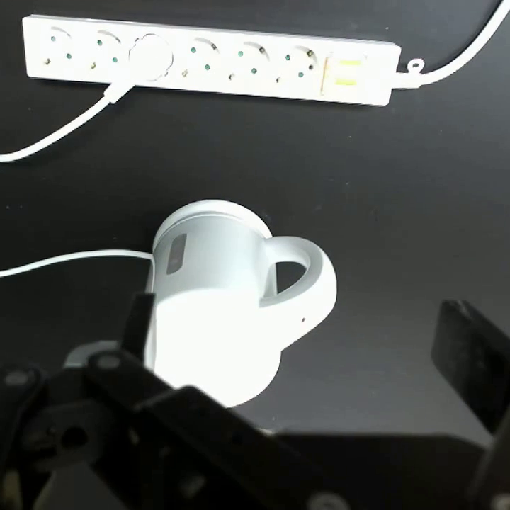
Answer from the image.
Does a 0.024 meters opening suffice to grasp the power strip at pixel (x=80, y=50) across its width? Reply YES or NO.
NO
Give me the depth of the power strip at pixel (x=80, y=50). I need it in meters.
about 0.465 meters
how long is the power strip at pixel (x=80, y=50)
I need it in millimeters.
about 325 millimeters
